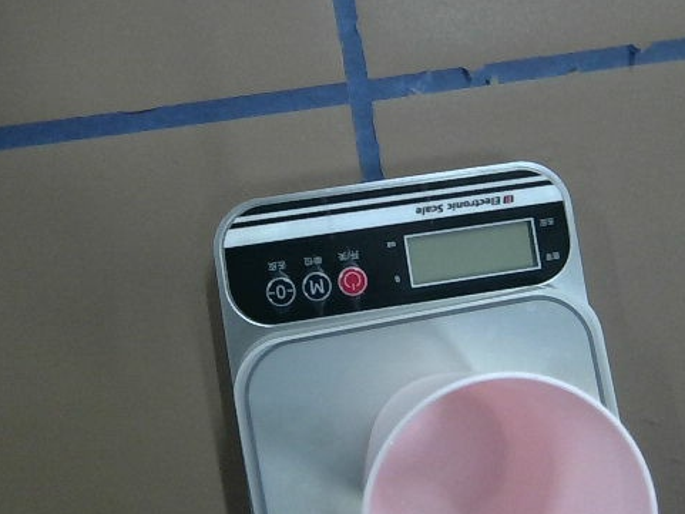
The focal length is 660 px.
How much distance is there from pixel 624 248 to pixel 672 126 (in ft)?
0.201

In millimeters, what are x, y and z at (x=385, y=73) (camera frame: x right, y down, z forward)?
(19, -82, 293)

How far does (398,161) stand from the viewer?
0.293m

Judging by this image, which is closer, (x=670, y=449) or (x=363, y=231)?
(x=363, y=231)

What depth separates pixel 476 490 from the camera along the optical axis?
10.40 inches

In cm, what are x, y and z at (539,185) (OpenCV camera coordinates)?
(8.2, -3.0, 27.4)

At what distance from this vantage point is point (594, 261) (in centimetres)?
29.5

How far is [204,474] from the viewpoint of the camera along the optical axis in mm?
284

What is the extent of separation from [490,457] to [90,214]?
0.195m

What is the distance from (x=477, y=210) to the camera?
0.896ft

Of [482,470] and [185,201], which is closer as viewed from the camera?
[482,470]

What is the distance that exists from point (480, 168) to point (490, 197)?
0.041 feet

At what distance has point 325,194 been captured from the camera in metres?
0.273

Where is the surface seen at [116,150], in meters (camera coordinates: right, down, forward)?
(-0.098, -0.046, 0.287)

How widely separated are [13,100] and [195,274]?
0.355 feet

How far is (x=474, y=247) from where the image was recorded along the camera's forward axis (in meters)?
0.273

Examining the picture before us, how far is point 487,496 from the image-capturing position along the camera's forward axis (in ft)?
0.863

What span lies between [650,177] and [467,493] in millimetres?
161

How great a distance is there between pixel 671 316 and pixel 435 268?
0.376 ft

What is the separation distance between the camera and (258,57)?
29.1cm

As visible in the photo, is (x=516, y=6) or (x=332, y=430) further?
(x=516, y=6)
